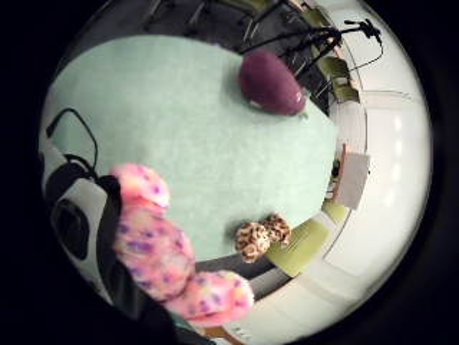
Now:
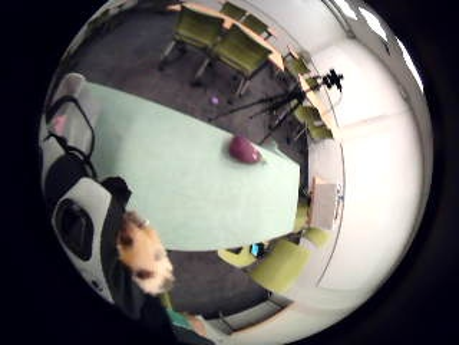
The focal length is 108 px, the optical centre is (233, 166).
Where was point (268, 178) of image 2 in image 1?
[311, 140]
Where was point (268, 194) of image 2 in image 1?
[309, 165]
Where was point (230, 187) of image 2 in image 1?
[253, 157]
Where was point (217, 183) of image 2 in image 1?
[225, 149]
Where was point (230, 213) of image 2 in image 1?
[253, 205]
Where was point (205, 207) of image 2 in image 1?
[204, 204]
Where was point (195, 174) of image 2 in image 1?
[169, 134]
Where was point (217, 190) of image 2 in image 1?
[226, 165]
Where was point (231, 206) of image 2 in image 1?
[256, 192]
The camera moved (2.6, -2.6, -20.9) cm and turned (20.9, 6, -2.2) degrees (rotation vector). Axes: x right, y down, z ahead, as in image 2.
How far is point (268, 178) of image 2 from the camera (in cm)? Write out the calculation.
Same point in image 1: (311, 140)
Lens distortion: too large to triangulate
Depth by eye ≈ 50.1 cm
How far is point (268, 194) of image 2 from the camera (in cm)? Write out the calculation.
Same point in image 1: (309, 165)
Lens distortion: too large to triangulate
Depth by eye ≈ 49.4 cm
